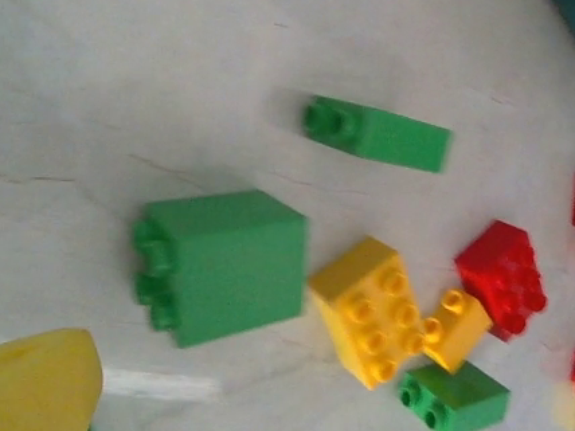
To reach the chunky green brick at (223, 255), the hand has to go left.
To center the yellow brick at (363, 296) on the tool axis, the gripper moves 0.1 centimetres to the right and 5.5 centimetres down.
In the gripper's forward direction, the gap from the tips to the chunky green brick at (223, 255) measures 4.6 centimetres.
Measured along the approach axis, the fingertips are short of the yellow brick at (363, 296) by 7.9 centimetres.
